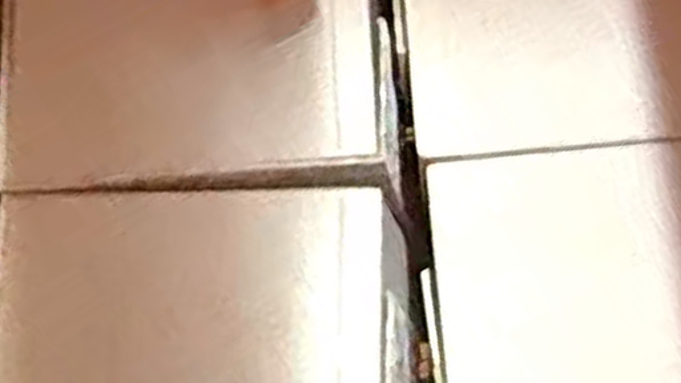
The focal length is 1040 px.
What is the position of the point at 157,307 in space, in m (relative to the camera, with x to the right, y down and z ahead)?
(-0.089, 0.057, 0.527)

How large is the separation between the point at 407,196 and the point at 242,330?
0.106m

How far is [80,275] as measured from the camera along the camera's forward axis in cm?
52.9

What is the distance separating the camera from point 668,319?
49.6 centimetres

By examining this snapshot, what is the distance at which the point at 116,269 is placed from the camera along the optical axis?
1.738 ft

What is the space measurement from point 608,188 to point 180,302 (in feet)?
0.725

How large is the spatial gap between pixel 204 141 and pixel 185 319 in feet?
0.296

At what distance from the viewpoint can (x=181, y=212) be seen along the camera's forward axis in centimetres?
53.1

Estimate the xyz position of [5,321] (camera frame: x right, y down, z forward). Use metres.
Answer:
(-0.159, 0.062, 0.520)

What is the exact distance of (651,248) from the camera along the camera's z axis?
1.657ft

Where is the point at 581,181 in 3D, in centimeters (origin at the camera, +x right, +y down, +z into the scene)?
(12.2, -0.5, 51.8)

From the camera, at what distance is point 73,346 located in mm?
522

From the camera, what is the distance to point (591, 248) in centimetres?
51.5

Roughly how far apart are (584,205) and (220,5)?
0.213 meters

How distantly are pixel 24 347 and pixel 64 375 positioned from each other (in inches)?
0.91

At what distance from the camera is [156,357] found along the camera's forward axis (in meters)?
0.523

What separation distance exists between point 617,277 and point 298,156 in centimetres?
17.0

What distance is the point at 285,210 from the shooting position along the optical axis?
0.521 meters
